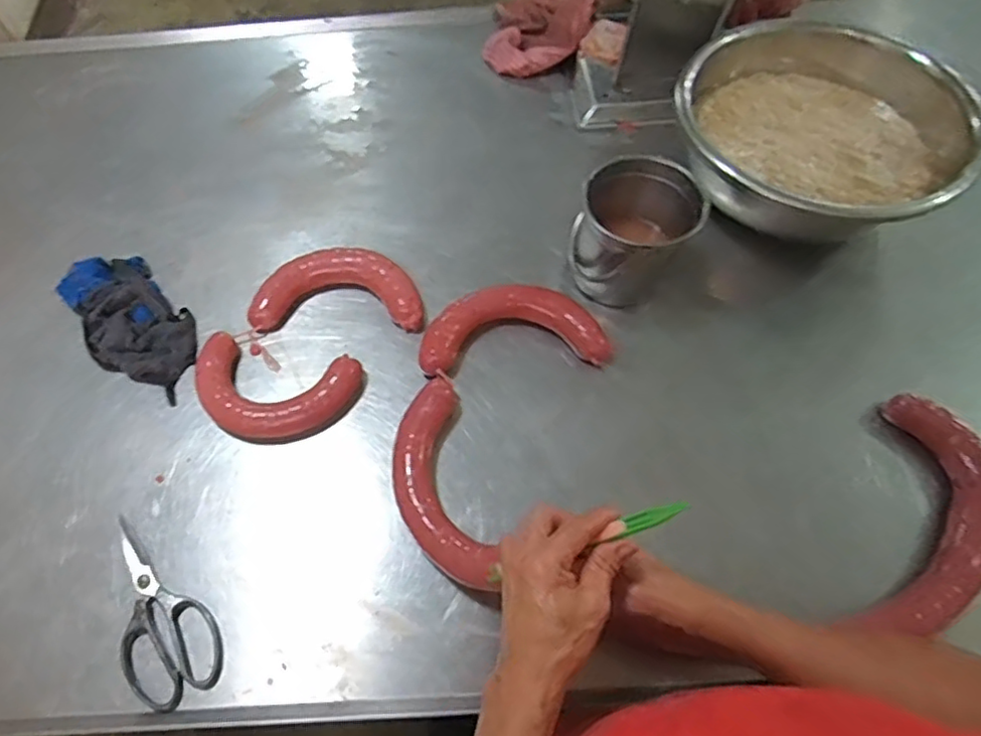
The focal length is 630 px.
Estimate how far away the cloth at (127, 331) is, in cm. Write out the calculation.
Edge pixels: (62, 276), (176, 403)
True size across the line of sight ≈ 21.6 cm
Size in pixels = √((176 - 62)² + (403 - 276)²) = 171 px
Distance = focal length × true size / size in pixels = 630 × 21.6 / 171 = 79.6 cm
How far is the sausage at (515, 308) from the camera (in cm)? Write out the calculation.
Edge pixels: (419, 349), (609, 338)
True size across the line of sight ≈ 22.9 cm
Size in pixels = √((609 - 419)² + (349 - 338)²) = 190 px
Distance = focal length × true size / size in pixels = 630 × 22.9 / 190 = 75.9 cm
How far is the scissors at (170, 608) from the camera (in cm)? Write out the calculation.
Edge pixels: (119, 519), (167, 712)
True size across the line of sight ≈ 20.5 cm
Size in pixels = √((167 - 119)² + (712 - 519)²) = 199 px
Distance = focal length × true size / size in pixels = 630 × 20.5 / 199 = 64.9 cm
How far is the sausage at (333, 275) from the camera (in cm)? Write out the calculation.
Edge pixels: (248, 308), (424, 307)
True size across the line of sight ≈ 22.6 cm
Size in pixels = √((424 - 248)² + (308 - 307)²) = 176 px
Distance = focal length × true size / size in pixels = 630 × 22.6 / 176 = 80.9 cm
